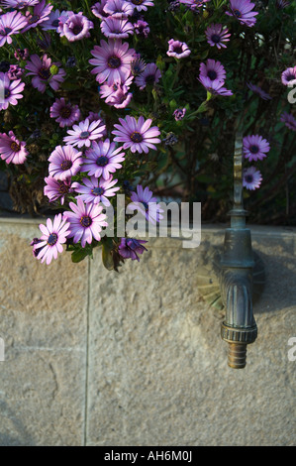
Input: How much distance separates the camera from the purple daisy flower at (x=85, y=221), in cm?
Output: The range from the camera to the purple daisy flower at (x=85, y=221) is 67.2 centimeters.
Input: how far away is the green leaf at (x=107, y=255) from the camera in this shot
In cm, please.
Output: Judging by eye, the green leaf at (x=107, y=255) is 71.6 centimeters from the camera.
Input: how far away is the faucet handle at (x=238, y=172) from the camera in this shot
In cm, please.
Output: The faucet handle at (x=238, y=172) appears at a camera distance of 75.5 centimeters.
Input: From this vantage point, how far off is the point at (x=36, y=58), in cm?
Output: The camera sees the point at (x=36, y=58) at a depth of 72.7 centimeters.
Input: the depth at the metal pipe at (x=238, y=273), in cm?
Output: The metal pipe at (x=238, y=273) lies at roughly 75.4 centimeters from the camera.
Input: 100 centimeters — is the point at (x=268, y=332) closer than that to the camera? Write 1 for yes and 0 for no.
Output: 1
Input: Is the point at (x=118, y=21) nearer the camera than the point at (x=221, y=135), or is it the reverse?
Output: Between the point at (x=118, y=21) and the point at (x=221, y=135), the lens is nearest to the point at (x=118, y=21).
Input: Give the 3D distance separating the green leaf at (x=107, y=255) and the metal pipe at (x=238, y=273). In cm, please.
Output: The metal pipe at (x=238, y=273) lies at a distance from the green leaf at (x=107, y=255) of about 15.0 centimeters.
